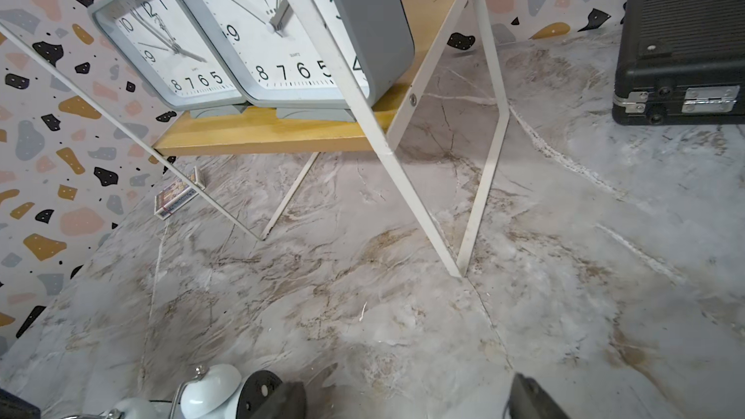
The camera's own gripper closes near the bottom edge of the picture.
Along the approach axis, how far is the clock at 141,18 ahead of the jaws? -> 0.236 metres
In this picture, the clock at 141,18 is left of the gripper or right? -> left
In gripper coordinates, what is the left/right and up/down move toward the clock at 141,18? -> 0.215 metres to the left, 0.094 metres up
